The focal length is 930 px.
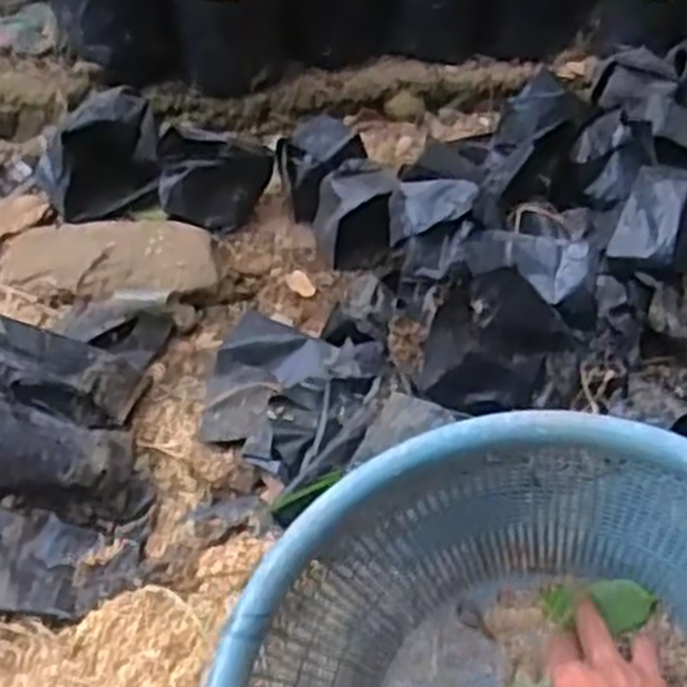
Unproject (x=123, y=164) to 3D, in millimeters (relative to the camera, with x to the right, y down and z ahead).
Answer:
(-282, -230, 1208)

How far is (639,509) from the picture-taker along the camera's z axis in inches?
23.39

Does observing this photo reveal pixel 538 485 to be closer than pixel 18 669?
Yes

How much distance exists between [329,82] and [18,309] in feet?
1.91

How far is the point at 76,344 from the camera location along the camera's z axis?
96.3 centimetres

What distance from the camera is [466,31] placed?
4.641ft

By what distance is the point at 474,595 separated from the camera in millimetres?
672

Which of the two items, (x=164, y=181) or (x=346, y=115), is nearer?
(x=164, y=181)

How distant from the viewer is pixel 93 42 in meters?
1.28

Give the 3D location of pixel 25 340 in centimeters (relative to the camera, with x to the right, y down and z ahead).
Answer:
(-32.0, -0.3, 95.3)

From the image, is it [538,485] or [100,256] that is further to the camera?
[100,256]

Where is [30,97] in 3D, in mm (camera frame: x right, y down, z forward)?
(-433, -340, 1306)

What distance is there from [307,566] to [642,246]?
687 millimetres

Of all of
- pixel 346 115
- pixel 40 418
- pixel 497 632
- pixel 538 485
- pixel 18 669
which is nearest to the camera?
pixel 538 485

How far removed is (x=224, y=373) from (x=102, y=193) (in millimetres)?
395

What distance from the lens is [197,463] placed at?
35.54 inches

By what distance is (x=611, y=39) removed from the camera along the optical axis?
1.43 metres

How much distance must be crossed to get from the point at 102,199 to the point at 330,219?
1.008 feet

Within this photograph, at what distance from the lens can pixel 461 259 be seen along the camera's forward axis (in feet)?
3.36

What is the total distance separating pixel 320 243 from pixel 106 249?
262 millimetres

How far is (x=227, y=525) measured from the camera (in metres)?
0.82

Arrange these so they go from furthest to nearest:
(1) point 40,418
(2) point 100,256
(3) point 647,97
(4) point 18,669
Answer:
(3) point 647,97 → (2) point 100,256 → (1) point 40,418 → (4) point 18,669

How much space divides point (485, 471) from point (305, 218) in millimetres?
710
